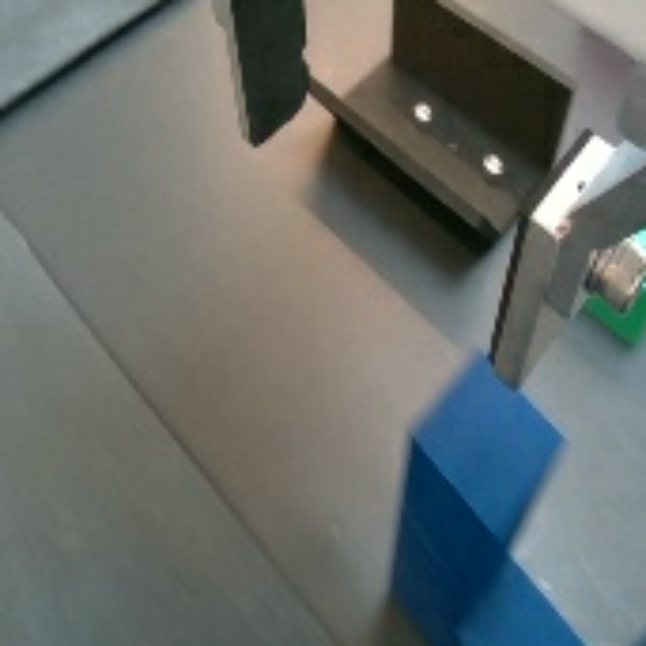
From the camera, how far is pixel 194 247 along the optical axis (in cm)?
32.3

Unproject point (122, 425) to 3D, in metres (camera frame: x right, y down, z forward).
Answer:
(-0.083, 0.032, 0.248)

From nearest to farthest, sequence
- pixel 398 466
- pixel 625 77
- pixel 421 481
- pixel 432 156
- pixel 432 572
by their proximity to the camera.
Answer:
pixel 421 481 → pixel 432 572 → pixel 398 466 → pixel 432 156 → pixel 625 77

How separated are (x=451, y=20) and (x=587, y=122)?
0.329 ft

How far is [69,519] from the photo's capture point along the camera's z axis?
0.197 metres

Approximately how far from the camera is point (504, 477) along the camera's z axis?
0.489 ft

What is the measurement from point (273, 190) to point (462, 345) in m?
0.128

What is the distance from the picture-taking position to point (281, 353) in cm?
29.0

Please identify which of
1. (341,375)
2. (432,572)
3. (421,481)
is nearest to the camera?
(421,481)

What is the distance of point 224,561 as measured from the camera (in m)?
0.221

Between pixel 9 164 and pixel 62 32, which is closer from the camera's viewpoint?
pixel 9 164

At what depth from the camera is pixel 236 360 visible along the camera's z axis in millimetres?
290

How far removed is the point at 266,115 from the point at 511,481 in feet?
0.348

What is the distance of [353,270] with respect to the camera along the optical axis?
0.312 m

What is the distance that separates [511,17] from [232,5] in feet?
1.043

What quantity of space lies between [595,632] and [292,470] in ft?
0.438

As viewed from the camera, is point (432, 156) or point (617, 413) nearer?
point (617, 413)

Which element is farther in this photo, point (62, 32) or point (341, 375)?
point (62, 32)

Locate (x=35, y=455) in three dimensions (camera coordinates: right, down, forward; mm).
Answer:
(-100, 35, 210)

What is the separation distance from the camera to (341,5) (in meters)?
0.421

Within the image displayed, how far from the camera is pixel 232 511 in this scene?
0.255m

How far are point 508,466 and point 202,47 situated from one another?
1.085 feet

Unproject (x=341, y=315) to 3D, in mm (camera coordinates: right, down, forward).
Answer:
(10, -3, 299)
